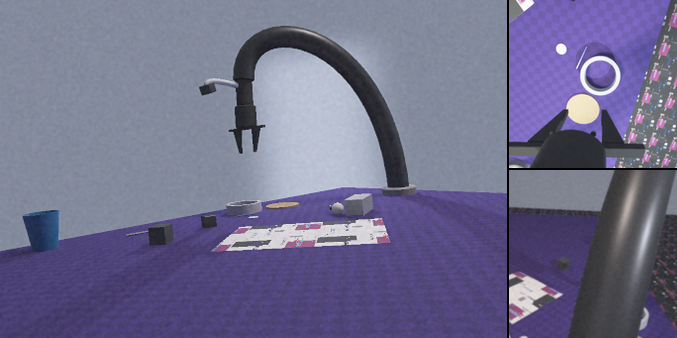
Measured from the camera, the closer of the point at (539, 1) and the point at (524, 91) is the point at (539, 1).
The z-distance from the camera to the coin located at (561, 49) is 303 millimeters.
Seen from the camera, the coaster located at (583, 108) lies at a depth of 341 millimeters.
The camera depth at the point at (633, 113) is 1151 millimeters.
The camera is separated from the point at (573, 86) by 330 millimeters.
The distance from the camera to the point at (674, 115) comes out to 1118 millimeters.
